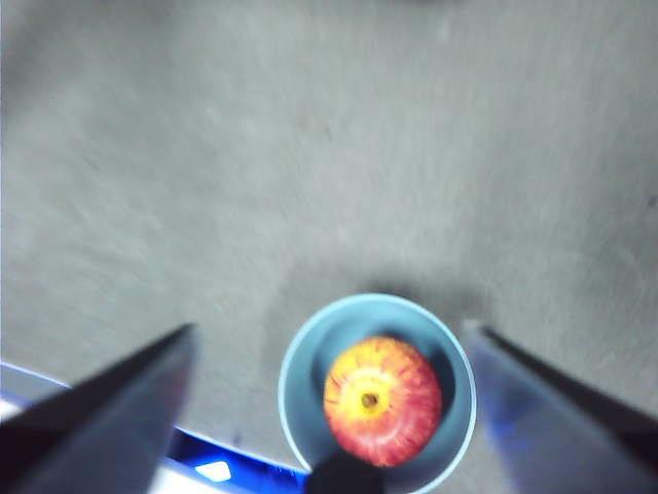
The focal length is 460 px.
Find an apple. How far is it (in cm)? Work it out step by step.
Location: (382, 390)
Edges: (329, 373), (436, 427)
Size in pixels = sqrt((436 - 329)^2 + (427 - 373)^2) = 120 px
Real size: about 7.0 cm
Depth = focal length * real size / size in pixels = 460 * 7.0 / 120 = 26.8 cm
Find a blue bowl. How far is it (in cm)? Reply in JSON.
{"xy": [355, 318], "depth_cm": 32.3}
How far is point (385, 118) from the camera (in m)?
0.388
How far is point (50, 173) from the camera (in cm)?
42.8
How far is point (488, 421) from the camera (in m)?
0.119
